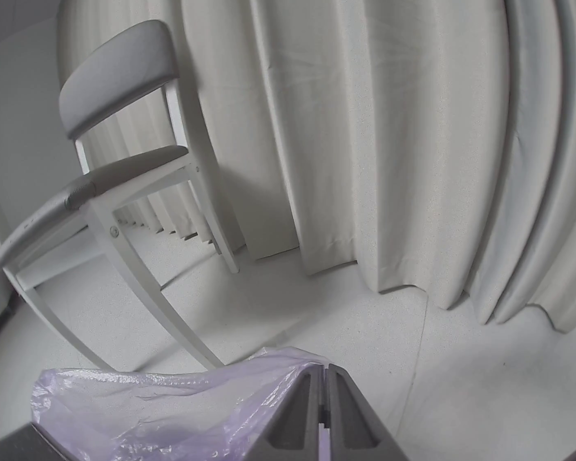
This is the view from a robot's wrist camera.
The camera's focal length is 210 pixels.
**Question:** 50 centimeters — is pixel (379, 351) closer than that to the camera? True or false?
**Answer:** True

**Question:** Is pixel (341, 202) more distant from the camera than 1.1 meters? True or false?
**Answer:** False

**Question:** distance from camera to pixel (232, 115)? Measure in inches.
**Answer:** 20.3 inches

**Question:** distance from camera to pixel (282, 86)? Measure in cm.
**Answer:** 38.0 centimeters

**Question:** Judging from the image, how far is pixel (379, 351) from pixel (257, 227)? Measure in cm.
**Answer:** 49.3 centimeters

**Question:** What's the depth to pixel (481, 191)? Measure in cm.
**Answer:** 24.8 centimeters

